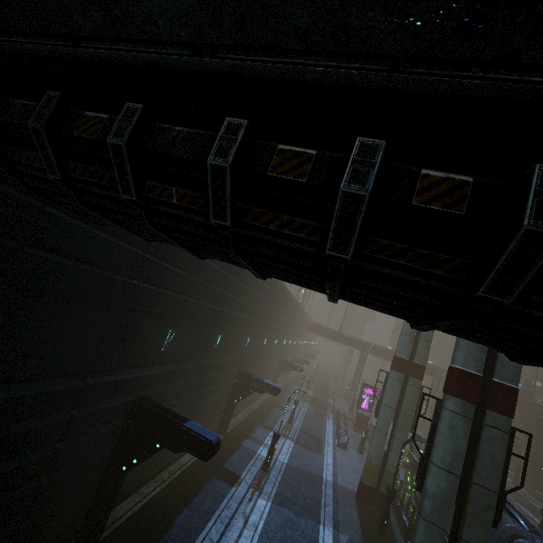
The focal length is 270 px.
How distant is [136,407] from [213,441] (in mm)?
3277

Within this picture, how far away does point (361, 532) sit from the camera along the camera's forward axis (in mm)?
15523

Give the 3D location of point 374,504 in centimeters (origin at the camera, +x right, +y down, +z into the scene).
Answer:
(696, 1574, 1834)

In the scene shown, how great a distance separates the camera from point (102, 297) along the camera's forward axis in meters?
7.57

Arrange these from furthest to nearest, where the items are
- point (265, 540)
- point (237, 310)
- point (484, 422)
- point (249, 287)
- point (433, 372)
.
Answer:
point (433, 372) > point (249, 287) > point (237, 310) > point (265, 540) > point (484, 422)

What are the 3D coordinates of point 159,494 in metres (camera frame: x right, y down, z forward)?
(-5.30, 10.59, 12.91)

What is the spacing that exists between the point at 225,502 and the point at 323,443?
52.0ft

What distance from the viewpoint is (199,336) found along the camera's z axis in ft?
46.7

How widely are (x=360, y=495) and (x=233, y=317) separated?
49.7 ft

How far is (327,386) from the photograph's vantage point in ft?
204

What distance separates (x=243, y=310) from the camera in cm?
1864

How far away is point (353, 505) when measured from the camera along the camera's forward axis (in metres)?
18.0

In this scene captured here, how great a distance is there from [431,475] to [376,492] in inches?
453

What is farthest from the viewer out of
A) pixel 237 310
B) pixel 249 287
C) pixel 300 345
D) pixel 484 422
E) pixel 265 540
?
pixel 300 345

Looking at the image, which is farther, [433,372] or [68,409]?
[433,372]

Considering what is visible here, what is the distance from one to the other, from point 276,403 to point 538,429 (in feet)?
139

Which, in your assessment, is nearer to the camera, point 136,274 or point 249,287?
point 136,274

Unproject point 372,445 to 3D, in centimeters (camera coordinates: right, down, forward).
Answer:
(719, 1247, 1942)

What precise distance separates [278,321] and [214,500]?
1837 centimetres

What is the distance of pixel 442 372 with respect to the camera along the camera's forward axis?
4925cm

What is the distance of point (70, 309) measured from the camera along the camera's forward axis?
704cm

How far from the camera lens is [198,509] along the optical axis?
506 inches
